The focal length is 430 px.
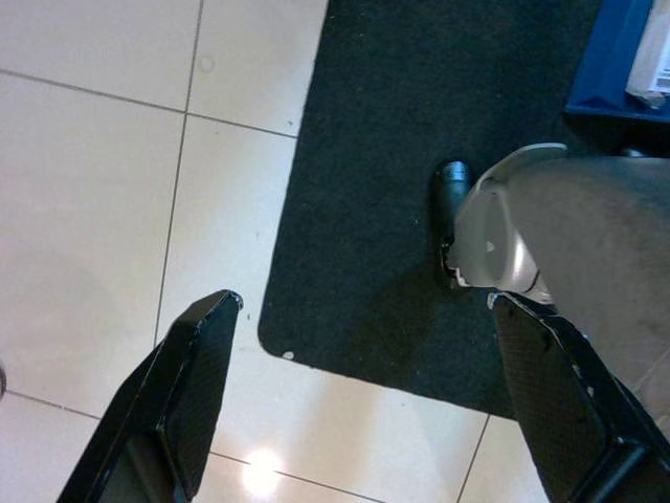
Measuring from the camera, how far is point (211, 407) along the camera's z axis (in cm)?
9.0

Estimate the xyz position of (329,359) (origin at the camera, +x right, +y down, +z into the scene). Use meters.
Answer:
(-0.015, 0.182, 0.720)

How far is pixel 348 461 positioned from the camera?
0.765 metres

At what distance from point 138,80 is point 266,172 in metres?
0.247

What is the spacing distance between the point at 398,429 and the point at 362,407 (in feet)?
0.240

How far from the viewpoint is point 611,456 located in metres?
0.066

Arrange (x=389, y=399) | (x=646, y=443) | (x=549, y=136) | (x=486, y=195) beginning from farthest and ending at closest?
1. (x=389, y=399)
2. (x=549, y=136)
3. (x=486, y=195)
4. (x=646, y=443)

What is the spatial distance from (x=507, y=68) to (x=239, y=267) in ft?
1.628

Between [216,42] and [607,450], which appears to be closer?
[607,450]

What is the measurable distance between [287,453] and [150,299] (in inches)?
14.59

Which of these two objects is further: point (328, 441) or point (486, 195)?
point (328, 441)

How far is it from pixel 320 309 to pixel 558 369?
0.629 meters

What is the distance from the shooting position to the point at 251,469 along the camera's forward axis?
79.8 centimetres

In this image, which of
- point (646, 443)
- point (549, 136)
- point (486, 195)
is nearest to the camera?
point (646, 443)

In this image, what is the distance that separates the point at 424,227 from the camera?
25.44 inches

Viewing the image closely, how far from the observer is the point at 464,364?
689 mm

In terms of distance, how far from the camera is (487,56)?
58.0 centimetres

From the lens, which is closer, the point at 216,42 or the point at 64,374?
the point at 216,42

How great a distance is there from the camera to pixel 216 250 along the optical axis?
2.308 feet

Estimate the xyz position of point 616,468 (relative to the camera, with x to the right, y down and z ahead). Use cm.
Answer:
(4.3, 3.4, 6.6)

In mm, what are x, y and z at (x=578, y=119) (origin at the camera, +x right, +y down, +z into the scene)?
(333, -183, 588)

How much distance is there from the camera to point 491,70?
585 millimetres

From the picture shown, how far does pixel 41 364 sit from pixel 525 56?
985 mm
